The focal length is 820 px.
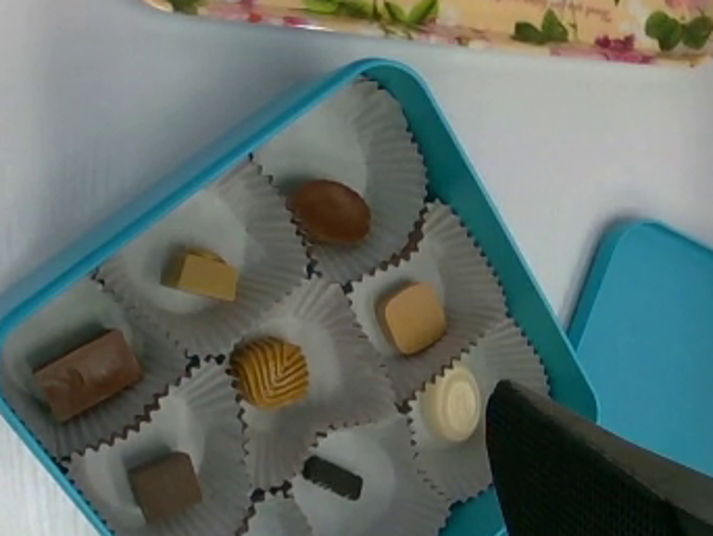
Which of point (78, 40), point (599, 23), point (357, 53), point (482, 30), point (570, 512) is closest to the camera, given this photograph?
point (570, 512)

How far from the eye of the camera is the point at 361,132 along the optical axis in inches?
13.27

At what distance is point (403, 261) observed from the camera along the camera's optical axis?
1.062ft

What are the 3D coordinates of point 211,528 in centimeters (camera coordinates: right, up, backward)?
(-5.5, -9.9, -30.4)

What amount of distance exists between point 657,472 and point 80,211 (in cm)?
24.4

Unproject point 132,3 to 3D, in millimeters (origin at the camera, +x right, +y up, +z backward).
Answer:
(-84, 99, -303)

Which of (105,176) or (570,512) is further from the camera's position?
(105,176)

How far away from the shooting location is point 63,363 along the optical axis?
281 millimetres

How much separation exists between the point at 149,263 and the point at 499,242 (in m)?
0.135

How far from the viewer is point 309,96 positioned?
0.280 metres

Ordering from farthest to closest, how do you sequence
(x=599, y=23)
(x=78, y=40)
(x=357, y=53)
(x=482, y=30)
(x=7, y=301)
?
(x=599, y=23) → (x=482, y=30) → (x=357, y=53) → (x=78, y=40) → (x=7, y=301)

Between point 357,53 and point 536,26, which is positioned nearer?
point 357,53

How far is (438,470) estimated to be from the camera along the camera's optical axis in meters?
0.348

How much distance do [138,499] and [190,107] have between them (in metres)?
0.151

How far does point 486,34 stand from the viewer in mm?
365

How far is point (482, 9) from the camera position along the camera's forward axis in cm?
36.9

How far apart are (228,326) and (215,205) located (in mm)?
49

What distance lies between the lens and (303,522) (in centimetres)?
31.5

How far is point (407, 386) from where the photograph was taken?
1.112ft

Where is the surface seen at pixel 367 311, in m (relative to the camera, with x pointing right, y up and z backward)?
(0.004, -0.019, -0.351)

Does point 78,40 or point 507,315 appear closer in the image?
point 78,40

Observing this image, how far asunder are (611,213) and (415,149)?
0.435 feet

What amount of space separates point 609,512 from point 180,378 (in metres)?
0.207
